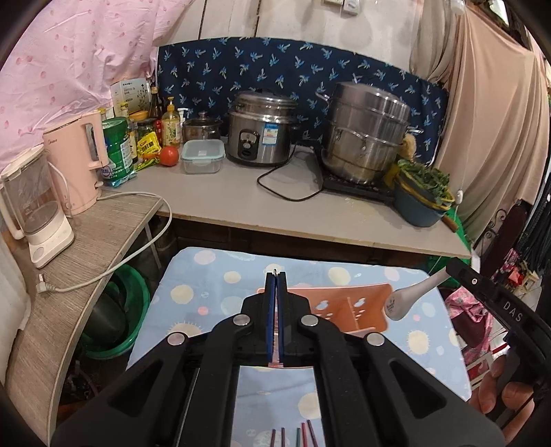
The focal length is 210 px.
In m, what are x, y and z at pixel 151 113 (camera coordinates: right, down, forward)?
(-0.544, -0.476, 0.712)

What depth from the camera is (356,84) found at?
20.18 inches

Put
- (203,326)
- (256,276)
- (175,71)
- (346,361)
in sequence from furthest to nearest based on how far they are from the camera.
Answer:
(175,71) > (256,276) > (203,326) > (346,361)

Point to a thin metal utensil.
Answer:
[274,272]

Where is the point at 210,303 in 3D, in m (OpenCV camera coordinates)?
(-0.122, 0.151, 0.362)

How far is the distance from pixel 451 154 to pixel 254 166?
0.94 meters

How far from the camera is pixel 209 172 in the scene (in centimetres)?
66.2

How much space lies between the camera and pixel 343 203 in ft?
2.12

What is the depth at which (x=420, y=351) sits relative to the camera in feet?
0.97

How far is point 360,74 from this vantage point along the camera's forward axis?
711 millimetres

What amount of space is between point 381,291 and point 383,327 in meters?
0.06

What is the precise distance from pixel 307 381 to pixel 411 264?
2.322 ft

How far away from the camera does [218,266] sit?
434 millimetres

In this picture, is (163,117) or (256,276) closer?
(256,276)

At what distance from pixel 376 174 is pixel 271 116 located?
404 millimetres

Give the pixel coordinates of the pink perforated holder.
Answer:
(358, 305)

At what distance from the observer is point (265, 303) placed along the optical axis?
0.10 metres

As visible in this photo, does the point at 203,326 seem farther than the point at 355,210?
No

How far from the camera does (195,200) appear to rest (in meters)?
0.54
